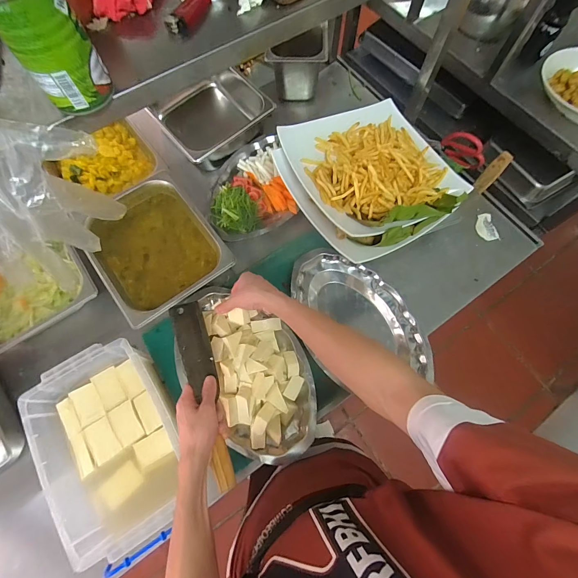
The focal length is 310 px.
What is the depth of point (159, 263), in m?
0.709
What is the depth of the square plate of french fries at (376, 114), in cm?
73.9
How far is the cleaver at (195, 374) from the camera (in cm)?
55.1
